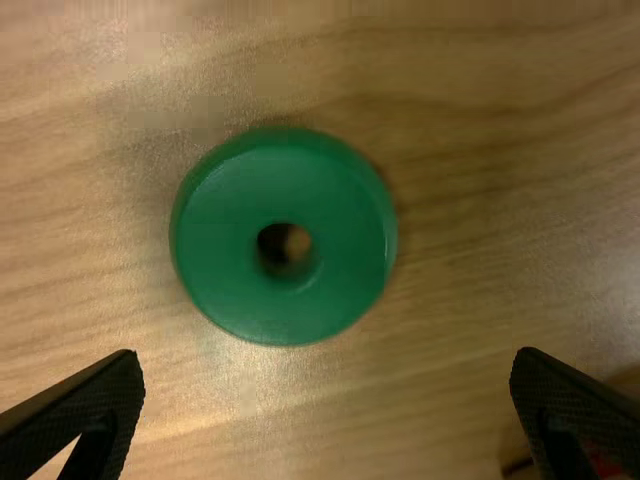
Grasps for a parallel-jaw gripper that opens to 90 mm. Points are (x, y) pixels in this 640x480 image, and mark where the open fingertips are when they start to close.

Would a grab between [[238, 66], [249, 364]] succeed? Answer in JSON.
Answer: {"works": true}

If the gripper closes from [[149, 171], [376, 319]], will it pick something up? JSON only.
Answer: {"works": true}

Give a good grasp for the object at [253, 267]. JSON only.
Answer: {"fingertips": [[135, 210], [424, 254]]}

